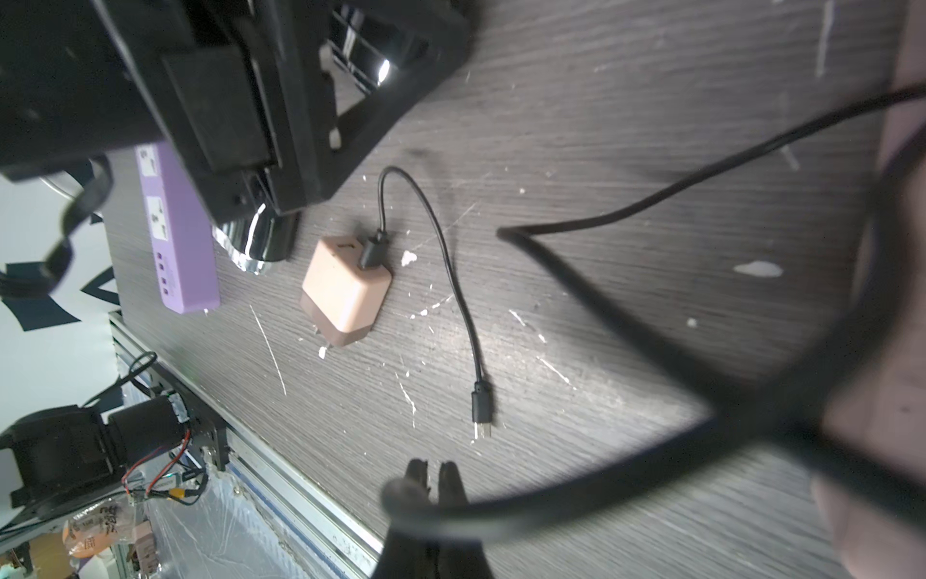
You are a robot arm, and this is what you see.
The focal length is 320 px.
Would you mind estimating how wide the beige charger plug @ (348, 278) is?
Around 1.8 inches
